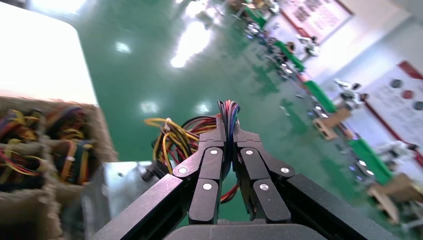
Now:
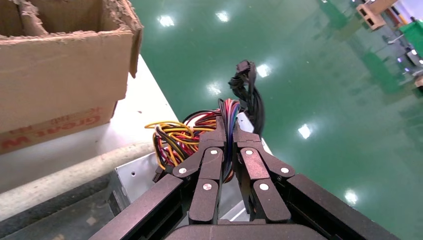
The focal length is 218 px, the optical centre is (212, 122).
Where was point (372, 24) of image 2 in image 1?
[326, 135]
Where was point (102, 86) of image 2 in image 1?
out of view
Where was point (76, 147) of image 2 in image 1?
out of view
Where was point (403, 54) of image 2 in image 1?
[353, 163]
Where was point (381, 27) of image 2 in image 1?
[334, 139]
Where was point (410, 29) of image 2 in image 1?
[356, 144]
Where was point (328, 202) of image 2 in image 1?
on the gripper
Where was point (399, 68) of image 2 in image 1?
[353, 175]
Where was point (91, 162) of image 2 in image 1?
out of view
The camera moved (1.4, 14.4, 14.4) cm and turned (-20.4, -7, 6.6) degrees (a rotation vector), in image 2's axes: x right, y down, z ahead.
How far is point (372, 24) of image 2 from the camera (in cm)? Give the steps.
Match in image 1: (326, 135)
Lens distortion: small
Corrected for the turn = (326, 135) rotated by (20.4, 7, -6.6) degrees = (367, 36)
Parallax in y = 36 - 24 = 12 px
Pixels from centre = 36 - 122 = -86 px
Depth = (focal length * move down - pixels from centre * move ahead) / parallax = (218 * 14.4 - (-86) * 14.4) / 12 = (3139.2 - (-1238.4)) / 12 = 4377.6 / 12 = 364.8 cm
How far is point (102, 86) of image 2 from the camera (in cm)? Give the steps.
Match in image 1: out of view, so can't triangulate
Depth by eye: about 30.8 cm
